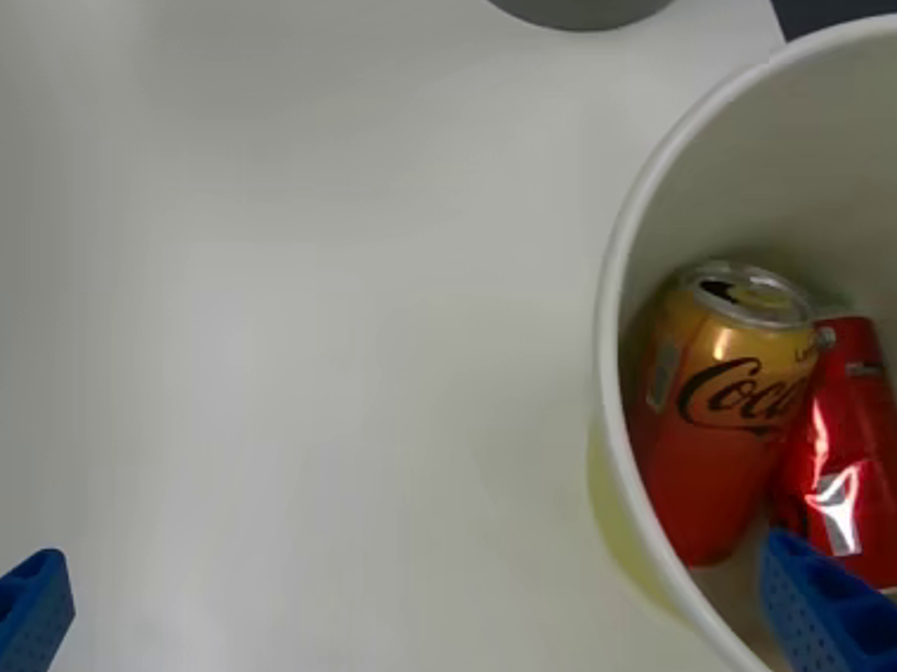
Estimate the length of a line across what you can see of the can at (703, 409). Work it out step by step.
True size ≈ 6.1 cm
Endpoints: (637, 387), (785, 437)
Size in the image = √((785 - 637)² + (437 - 387)²) = 156 px
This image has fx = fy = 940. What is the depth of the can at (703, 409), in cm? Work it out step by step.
Distance from the camera = focal length · true size / size in the image = 940 · 6.1 / 156 = 36.8 cm
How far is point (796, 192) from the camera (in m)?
0.346
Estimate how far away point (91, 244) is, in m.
0.501
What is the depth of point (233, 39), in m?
0.543
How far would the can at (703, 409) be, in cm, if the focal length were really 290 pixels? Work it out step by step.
Distance from the camera = focal length · true size / size in the image = 290 · 6.1 / 156 = 11.3 cm
